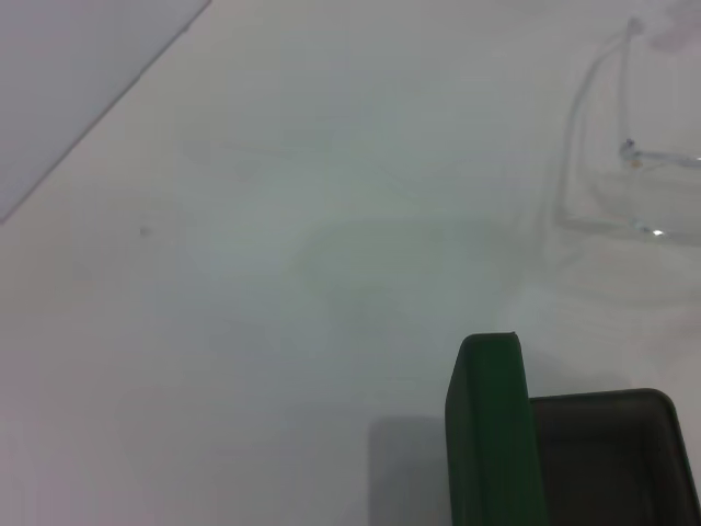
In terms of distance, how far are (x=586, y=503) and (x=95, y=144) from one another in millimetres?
305

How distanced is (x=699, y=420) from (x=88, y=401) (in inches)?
10.17

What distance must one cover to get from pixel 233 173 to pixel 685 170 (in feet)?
0.757

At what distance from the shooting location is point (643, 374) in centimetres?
28.5

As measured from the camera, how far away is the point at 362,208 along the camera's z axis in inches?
13.39

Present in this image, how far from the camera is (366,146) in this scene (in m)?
0.361

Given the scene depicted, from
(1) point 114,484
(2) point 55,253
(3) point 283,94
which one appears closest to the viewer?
(1) point 114,484

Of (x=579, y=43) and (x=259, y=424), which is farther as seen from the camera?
(x=579, y=43)

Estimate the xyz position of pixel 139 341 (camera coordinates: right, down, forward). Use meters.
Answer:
(-0.094, 0.035, 0.311)

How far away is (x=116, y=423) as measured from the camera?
0.956 feet

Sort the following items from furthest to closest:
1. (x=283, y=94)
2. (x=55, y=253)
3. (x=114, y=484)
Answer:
(x=283, y=94)
(x=55, y=253)
(x=114, y=484)

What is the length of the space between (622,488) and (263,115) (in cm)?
25.9

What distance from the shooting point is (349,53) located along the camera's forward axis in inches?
15.72

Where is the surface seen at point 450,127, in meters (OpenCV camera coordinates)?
(0.058, -0.075, 0.363)

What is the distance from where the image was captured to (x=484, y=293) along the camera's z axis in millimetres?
310

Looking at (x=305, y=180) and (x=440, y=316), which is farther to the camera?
(x=305, y=180)

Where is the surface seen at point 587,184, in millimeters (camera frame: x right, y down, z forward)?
(122, -41, 337)

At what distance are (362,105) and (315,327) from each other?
14.0 centimetres

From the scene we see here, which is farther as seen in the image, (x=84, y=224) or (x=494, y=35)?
(x=494, y=35)

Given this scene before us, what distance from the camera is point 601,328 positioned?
0.297m

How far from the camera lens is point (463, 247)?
32.4cm

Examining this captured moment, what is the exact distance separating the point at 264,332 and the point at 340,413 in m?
0.053

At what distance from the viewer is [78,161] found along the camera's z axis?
0.370m
